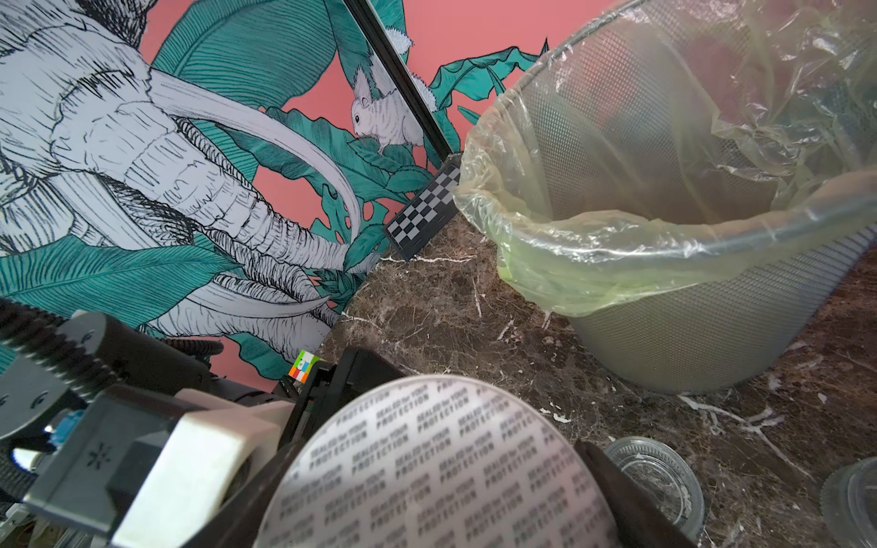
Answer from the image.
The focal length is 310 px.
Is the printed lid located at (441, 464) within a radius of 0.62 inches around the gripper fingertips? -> No.
